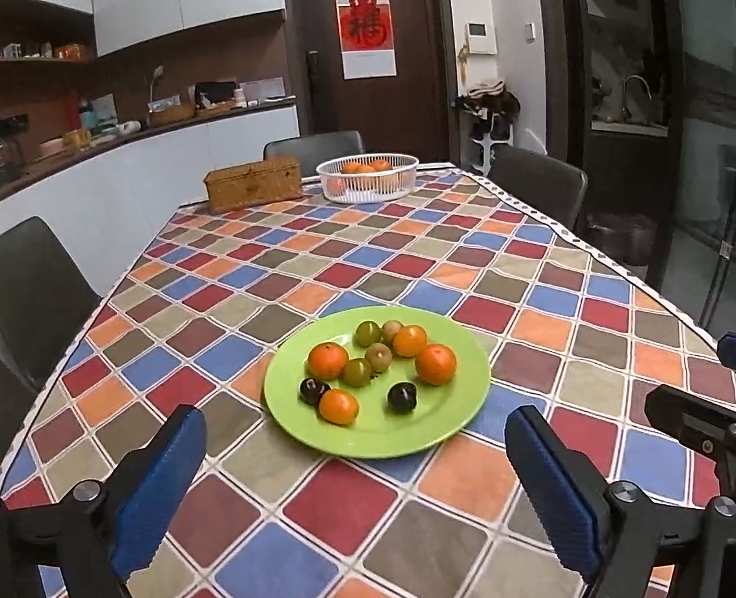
Which is more close to camera, pixel (396, 378) or pixel (571, 585)? Tell me briefly.
Pixel (571, 585), it seems.
When you look at this picture and think about how far things are from the camera, which would you say is nearer, pixel (354, 59) or pixel (655, 321)? Tell me briefly.
Pixel (655, 321) is the nearer one.
I'd like the distance from the camera to pixel (318, 271). Tell me briefly.
Around 0.63 metres.
Tell me the distance from the viewpoint to pixel (638, 176). Tell me briefly.
I'd estimate 1.98 metres.
